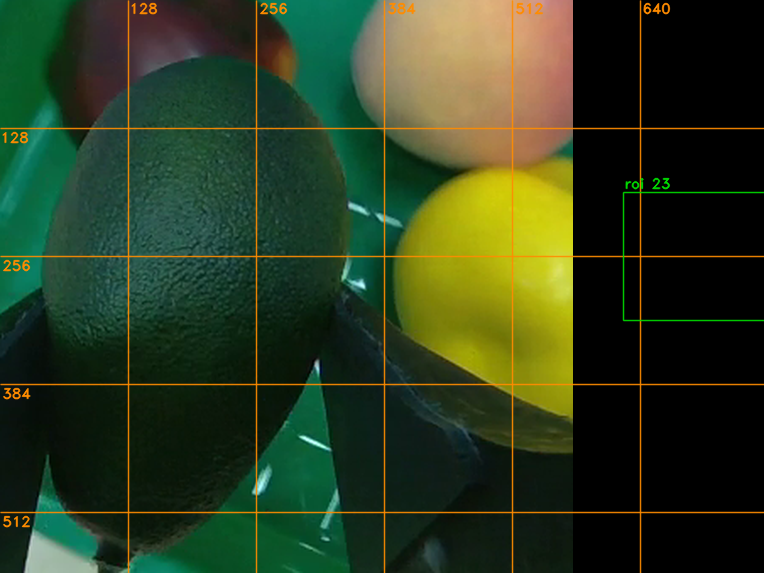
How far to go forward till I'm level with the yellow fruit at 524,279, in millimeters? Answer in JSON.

{"result_mm": 15}

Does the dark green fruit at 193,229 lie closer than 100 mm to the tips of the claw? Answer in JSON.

{"result": true}

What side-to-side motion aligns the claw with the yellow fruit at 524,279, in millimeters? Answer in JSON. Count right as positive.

{"right_mm": 85}

